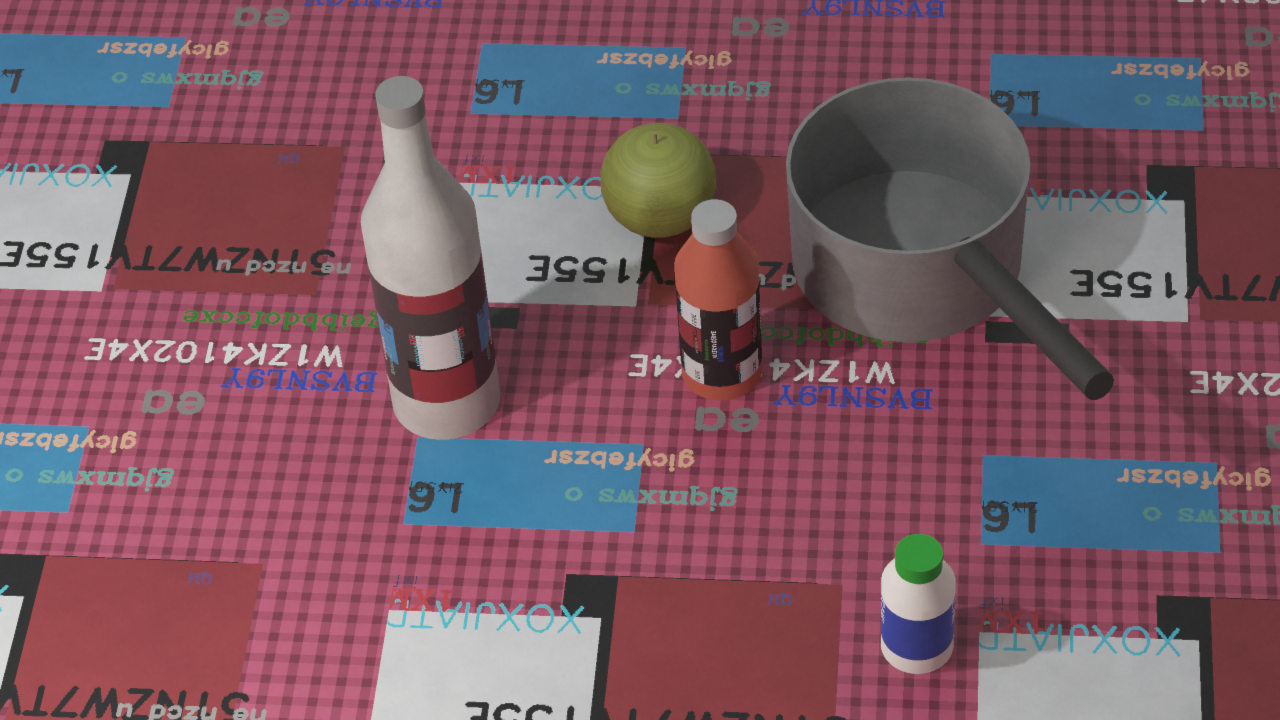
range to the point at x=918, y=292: 224 centimeters
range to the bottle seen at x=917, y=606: 204 centimeters
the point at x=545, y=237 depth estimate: 236 centimeters
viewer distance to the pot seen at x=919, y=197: 236 centimeters
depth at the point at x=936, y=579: 204 centimeters
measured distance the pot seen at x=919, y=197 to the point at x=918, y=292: 14 centimeters
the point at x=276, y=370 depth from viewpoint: 229 centimeters
